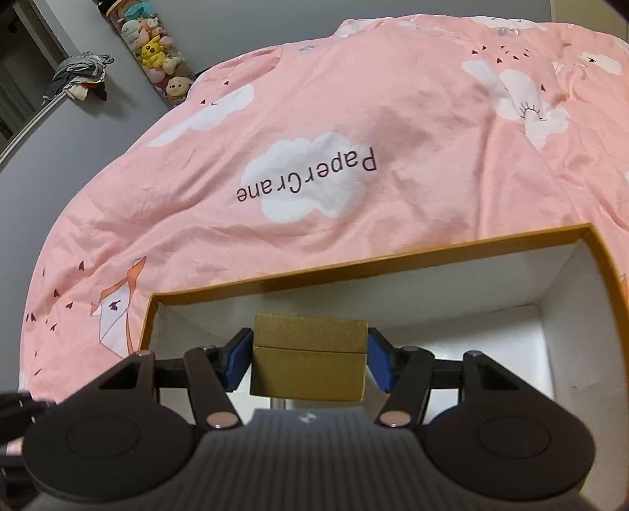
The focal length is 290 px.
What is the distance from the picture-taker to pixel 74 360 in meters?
0.246

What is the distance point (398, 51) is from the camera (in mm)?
300

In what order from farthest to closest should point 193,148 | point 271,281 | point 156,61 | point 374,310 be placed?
point 156,61, point 193,148, point 374,310, point 271,281

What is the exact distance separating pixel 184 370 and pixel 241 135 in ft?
1.168

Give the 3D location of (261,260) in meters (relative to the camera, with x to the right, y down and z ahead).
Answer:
(-0.052, -0.004, 0.309)

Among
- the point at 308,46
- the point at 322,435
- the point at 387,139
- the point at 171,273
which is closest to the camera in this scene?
the point at 322,435

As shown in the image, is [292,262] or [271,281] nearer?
[271,281]

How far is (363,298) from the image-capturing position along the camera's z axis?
0.578ft

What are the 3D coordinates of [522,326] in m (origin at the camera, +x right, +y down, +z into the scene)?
(0.175, 0.052, 0.194)

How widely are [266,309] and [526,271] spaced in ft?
0.557

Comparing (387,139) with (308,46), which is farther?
(308,46)

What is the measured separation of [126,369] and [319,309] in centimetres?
12.8

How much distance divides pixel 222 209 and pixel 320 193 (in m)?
0.122

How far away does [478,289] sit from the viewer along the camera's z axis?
0.168 meters

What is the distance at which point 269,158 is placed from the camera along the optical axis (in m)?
0.336

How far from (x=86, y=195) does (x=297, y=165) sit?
33.3 centimetres

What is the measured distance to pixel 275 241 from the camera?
1.038 feet

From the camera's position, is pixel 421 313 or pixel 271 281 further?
pixel 421 313

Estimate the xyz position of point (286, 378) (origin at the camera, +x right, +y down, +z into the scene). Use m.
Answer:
(-0.010, 0.049, 0.120)

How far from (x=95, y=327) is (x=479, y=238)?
0.428m

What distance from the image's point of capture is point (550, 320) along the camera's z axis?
174mm

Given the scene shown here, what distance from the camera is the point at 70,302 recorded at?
0.988 ft

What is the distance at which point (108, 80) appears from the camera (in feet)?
3.687
